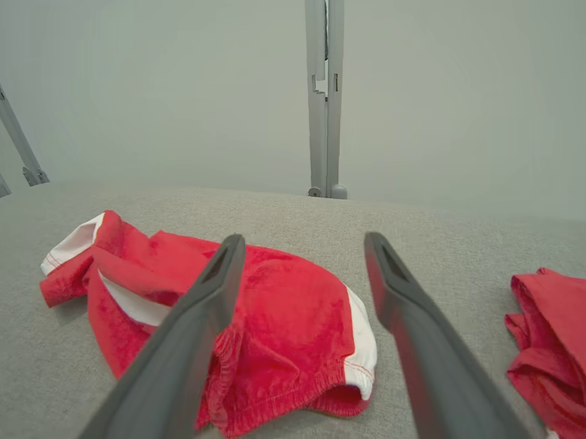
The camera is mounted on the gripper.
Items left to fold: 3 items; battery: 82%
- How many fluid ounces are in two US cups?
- Two US cups equal 16 US fluid ounces.
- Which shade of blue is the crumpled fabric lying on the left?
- It's red, not blue.
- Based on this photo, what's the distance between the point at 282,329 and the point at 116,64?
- around 32.6 inches
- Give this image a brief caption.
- Gripper above crumpled red fabric
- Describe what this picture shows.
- Two gripper fingers reach over a grey surface with crumpled red fabric on the left, more red fabric at the right edge, and a pale wall with metal posts behind.
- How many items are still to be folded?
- 3 items
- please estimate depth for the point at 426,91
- around 23.7 inches
